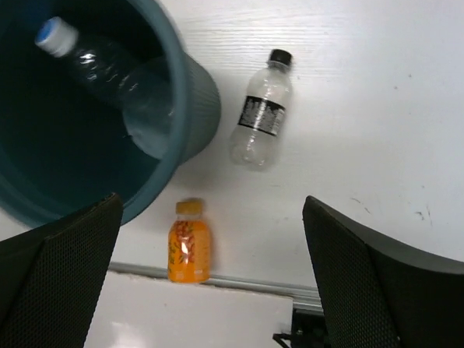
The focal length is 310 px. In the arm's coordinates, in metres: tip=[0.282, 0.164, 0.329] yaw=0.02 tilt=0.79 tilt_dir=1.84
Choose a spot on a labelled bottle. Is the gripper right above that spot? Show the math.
Labelled bottle: pixel (254, 137)
Going straight down, the gripper lands at: (267, 155)
Offset right in the image ≈ -0.017 m
Offset up in the image ≈ 0.023 m
Image right, in the arm's axes = (cos(yaw), sin(yaw)) = (cos(0.02), sin(0.02)) = (1.000, 0.020)
Image up, in the arm's axes = (-sin(yaw), cos(yaw)) = (-0.020, 1.000)
Move = offset right × image right + offset up × image up = -0.017 × (1.000, 0.020) + 0.023 × (-0.020, 1.000) = (-0.017, 0.023) m
New position = tip + move = (0.282, 0.164) + (-0.017, 0.023) = (0.265, 0.187) m
Distance to move = √((-0.017)² + 0.023²) = 0.029 m
Lined up (within 0.02 m)? 0.029 ≥ 0.02, so no
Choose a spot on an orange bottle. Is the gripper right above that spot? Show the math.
Orange bottle: pixel (188, 267)
Going straight down, the gripper lands at: (267, 155)
Offset right in the image ≈ -0.105 m
Offset up in the image ≈ -0.162 m
Image right, in the arm's axes = (cos(yaw), sin(yaw)) = (cos(0.02), sin(0.02)) = (1.000, 0.020)
Image up, in the arm's axes = (-sin(yaw), cos(yaw)) = (-0.020, 1.000)
Move = offset right × image right + offset up × image up = -0.105 × (1.000, 0.020) + (-0.162) × (-0.020, 1.000) = (-0.102, -0.164) m
New position = tip + move = (0.282, 0.164) + (-0.102, -0.164) = (0.180, 0.000) m
Distance to move = √((-0.102)² + (-0.164)²) = 0.193 m
Lined up (within 0.02 m)? 0.193 ≥ 0.02, so no
